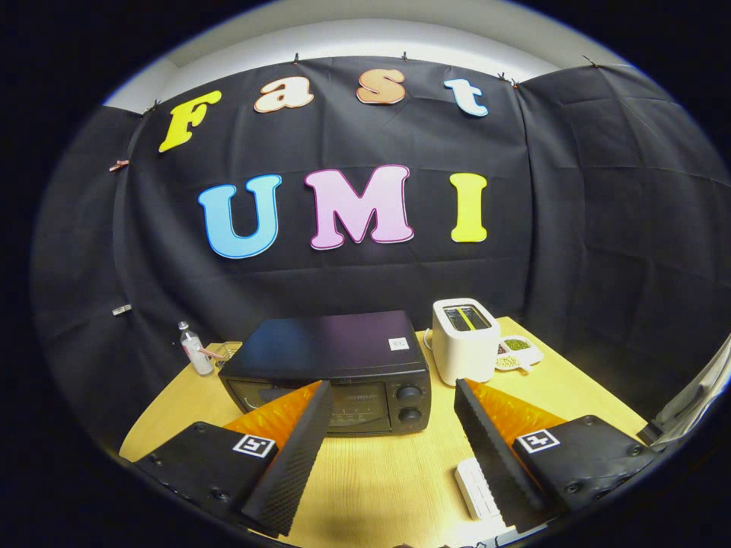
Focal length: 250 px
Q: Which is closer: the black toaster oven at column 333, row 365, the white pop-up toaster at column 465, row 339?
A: The black toaster oven
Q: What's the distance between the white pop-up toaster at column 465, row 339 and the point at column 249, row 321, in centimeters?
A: 74.2 cm
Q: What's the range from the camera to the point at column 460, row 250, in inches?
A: 34.5 in
